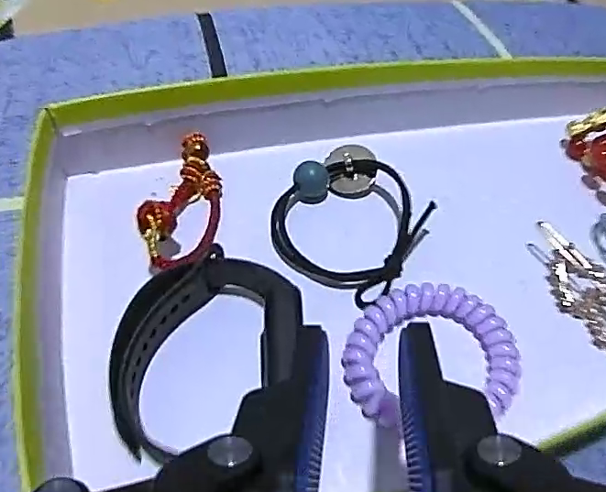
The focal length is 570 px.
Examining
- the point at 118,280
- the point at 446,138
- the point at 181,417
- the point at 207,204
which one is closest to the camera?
the point at 181,417

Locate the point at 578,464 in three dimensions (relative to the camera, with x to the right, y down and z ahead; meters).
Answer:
(0.080, 0.067, 0.146)

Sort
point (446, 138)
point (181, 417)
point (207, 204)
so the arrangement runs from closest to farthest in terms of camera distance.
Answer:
point (181, 417), point (207, 204), point (446, 138)

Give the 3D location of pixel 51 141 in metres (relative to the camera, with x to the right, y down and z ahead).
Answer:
(-0.092, -0.036, 0.188)

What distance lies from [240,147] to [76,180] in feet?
0.220

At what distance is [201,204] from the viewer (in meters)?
0.204

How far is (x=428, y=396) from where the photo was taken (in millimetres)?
95

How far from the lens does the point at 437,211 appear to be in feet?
0.686

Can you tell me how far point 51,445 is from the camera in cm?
12.9

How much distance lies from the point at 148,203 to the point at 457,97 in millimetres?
142

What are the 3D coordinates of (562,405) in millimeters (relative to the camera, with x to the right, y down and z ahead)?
(80, 52, 159)

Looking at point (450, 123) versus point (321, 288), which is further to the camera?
point (450, 123)

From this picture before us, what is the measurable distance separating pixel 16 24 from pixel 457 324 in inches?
16.41

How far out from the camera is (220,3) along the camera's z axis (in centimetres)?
44.4

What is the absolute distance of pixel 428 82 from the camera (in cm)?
22.4

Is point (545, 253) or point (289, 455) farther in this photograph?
point (545, 253)

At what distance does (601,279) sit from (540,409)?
0.200 ft

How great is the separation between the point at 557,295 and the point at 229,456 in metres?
0.147

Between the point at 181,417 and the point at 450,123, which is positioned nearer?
the point at 181,417

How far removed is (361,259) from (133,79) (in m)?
0.142

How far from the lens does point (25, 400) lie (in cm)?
12.2

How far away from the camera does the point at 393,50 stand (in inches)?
10.86

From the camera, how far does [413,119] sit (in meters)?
0.235
